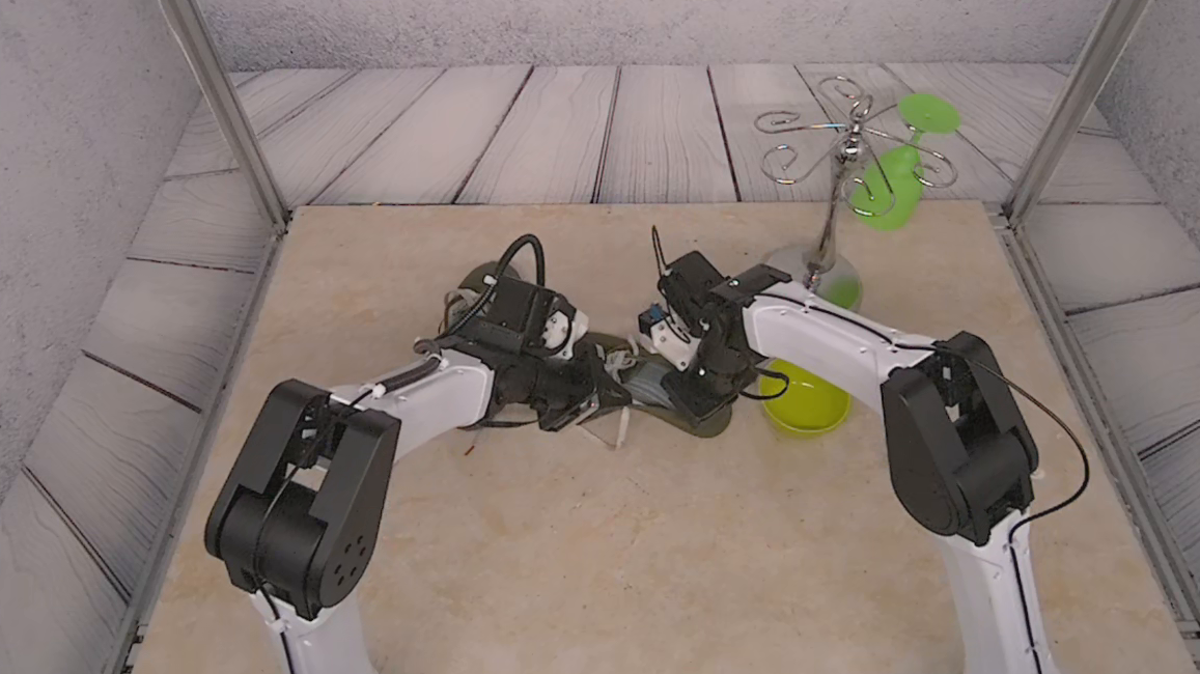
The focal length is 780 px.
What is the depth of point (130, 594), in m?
0.900
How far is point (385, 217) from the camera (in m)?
1.241
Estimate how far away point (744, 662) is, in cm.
81.6
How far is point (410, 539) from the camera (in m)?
0.899
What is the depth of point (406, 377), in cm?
59.2
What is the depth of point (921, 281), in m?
1.149
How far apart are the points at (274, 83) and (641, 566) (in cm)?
80.6
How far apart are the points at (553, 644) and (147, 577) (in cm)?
49.4
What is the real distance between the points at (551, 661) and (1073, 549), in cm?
59.6
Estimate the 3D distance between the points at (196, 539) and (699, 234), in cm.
78.0
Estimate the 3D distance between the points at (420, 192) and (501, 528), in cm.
57.9
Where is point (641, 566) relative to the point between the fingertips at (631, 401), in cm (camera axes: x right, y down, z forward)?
1.0, 17.8, -4.4
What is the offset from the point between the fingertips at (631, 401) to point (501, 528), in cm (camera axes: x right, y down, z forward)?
-15.1, 14.4, -1.5
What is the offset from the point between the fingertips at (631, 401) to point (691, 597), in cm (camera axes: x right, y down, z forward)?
6.4, 20.3, -6.7
